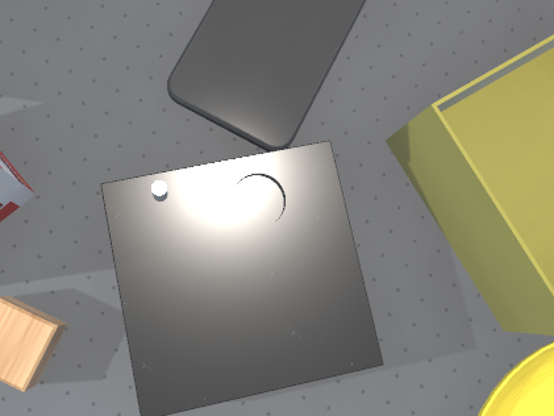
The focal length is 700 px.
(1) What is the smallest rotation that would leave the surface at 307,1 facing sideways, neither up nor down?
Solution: 90°
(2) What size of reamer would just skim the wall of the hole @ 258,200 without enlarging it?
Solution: 0.9 inches
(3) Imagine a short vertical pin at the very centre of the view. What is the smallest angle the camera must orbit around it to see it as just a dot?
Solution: 11°
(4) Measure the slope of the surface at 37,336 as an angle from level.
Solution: 0°
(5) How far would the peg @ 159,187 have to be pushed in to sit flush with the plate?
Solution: 0.7 inches
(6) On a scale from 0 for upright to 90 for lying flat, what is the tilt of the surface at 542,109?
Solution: 90°
